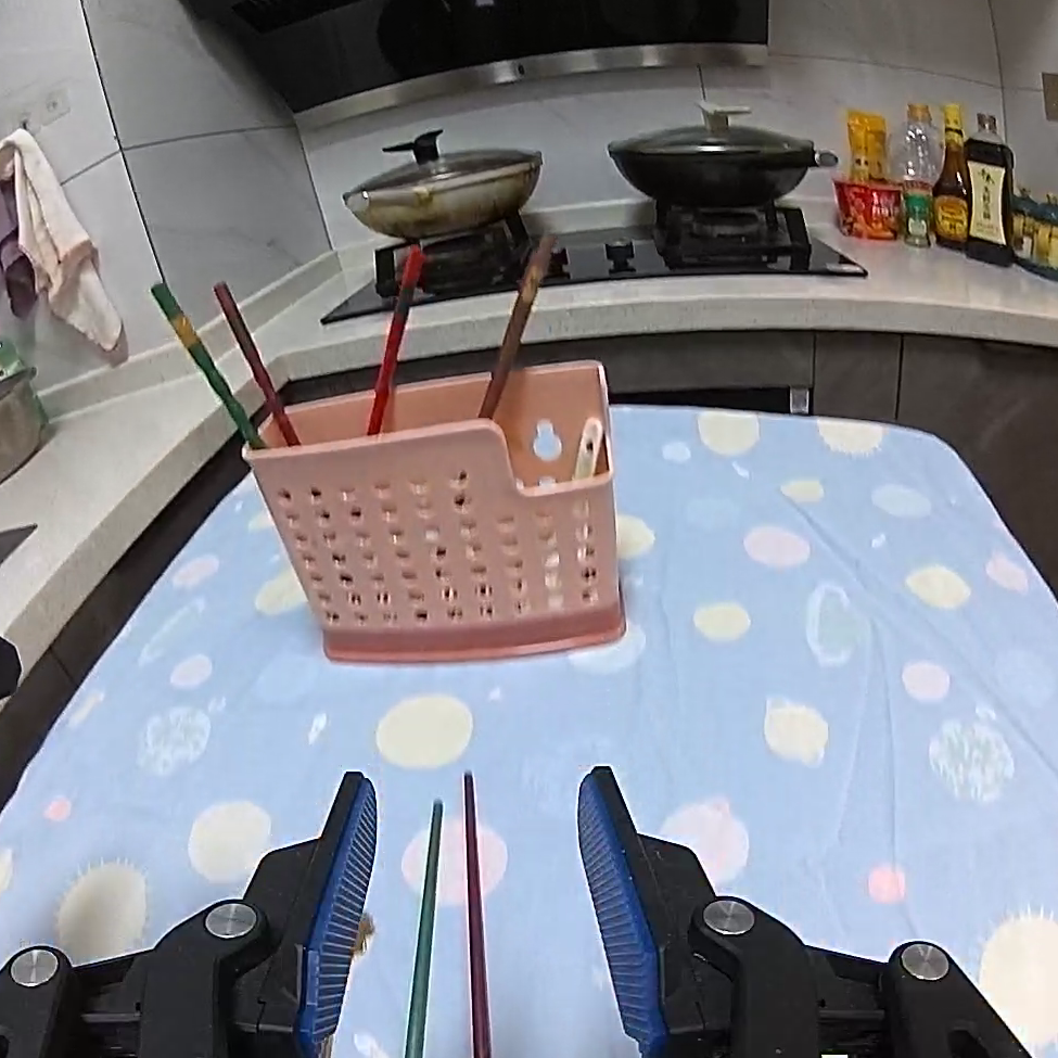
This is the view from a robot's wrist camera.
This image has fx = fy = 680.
With the gripper at the image centre, which of its sides is less likely to bump the green chopstick at pixel 215,379, left or right? Answer in JSON. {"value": "right"}
Sweeping the dark red chopstick at pixel 474,874 away from the green chopstick at pixel 215,379 means moving it which way in the image, left or right? Answer in JSON. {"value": "right"}
If your eyes travel up the frame, which of the green chopstick at pixel 215,379 or the dark red chopstick at pixel 474,874 is the final one they meet? Answer in JSON. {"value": "the green chopstick"}
